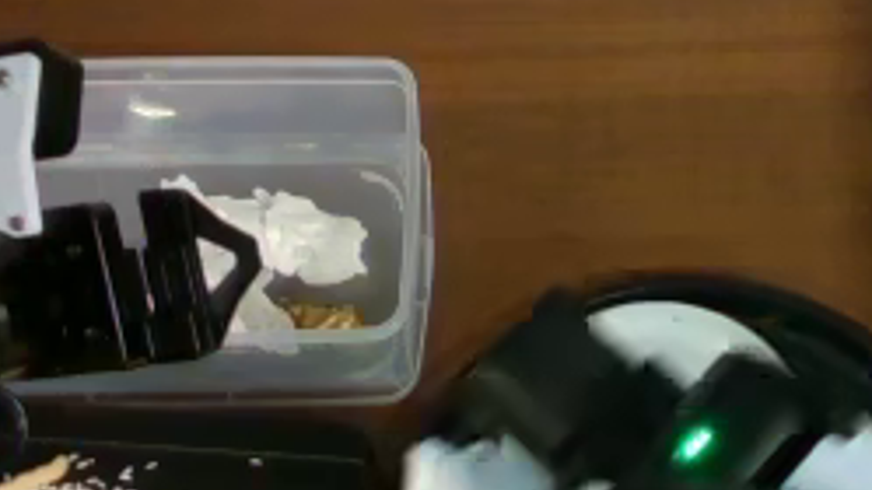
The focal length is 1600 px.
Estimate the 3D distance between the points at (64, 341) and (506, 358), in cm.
17.3
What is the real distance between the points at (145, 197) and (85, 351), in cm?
6.4
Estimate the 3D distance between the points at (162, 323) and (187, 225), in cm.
4.0
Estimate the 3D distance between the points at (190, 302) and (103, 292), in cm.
3.2
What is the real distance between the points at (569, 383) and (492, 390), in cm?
3.9
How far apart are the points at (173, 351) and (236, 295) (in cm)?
5.1
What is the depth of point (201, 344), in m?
0.620
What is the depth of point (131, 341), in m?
0.613
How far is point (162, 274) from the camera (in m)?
0.620
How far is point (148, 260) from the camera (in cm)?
62.1
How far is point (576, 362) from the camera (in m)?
0.598
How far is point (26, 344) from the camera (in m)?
0.599
